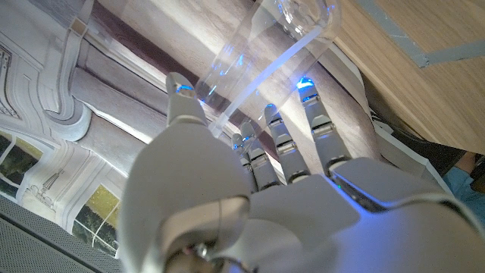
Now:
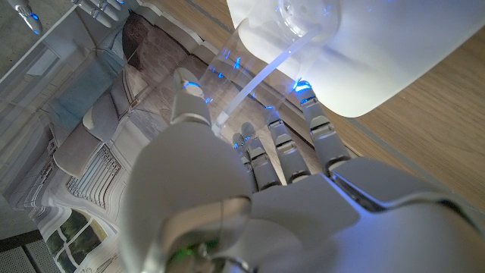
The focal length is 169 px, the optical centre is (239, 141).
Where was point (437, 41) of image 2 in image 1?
out of view
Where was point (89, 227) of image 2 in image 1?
[16, 147]
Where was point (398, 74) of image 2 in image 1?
out of view
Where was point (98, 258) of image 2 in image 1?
[40, 176]
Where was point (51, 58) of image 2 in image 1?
out of view
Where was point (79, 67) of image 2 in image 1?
out of view
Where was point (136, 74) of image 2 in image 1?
out of view
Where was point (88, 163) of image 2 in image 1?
out of view
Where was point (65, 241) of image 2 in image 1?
out of view
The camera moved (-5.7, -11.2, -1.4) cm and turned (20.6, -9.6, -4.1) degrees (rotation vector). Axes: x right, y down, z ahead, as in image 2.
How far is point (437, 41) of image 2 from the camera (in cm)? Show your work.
In image 1: out of view, so can't triangulate
Depth: about 9.9 cm
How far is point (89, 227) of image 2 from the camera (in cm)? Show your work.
In image 1: (16, 147)
Lens distortion: small, but non-square pixels can throw off triangulation
Depth: about 61.1 cm
